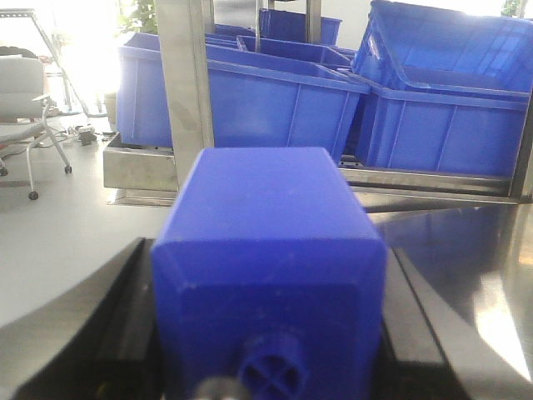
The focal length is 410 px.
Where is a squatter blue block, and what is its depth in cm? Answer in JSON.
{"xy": [270, 208], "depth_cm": 8.7}
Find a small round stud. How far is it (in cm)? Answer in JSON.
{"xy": [270, 375], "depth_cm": 7.5}
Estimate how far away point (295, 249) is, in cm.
7.3
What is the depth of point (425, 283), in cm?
9.4
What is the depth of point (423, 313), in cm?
8.4
